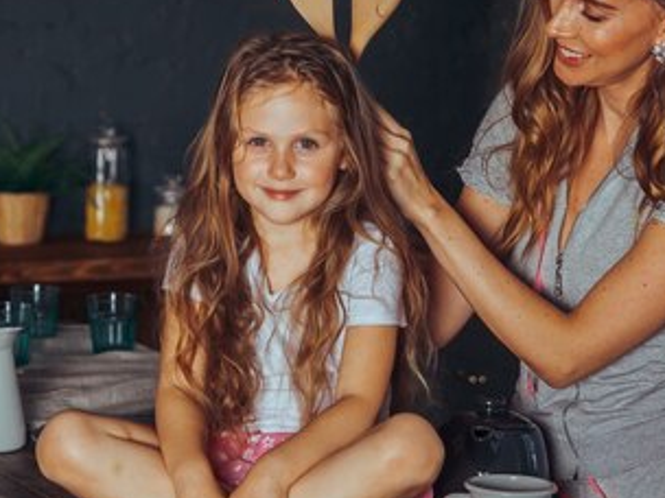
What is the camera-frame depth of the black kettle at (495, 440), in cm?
213.5
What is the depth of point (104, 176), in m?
4.969
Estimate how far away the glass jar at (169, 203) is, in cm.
497.7
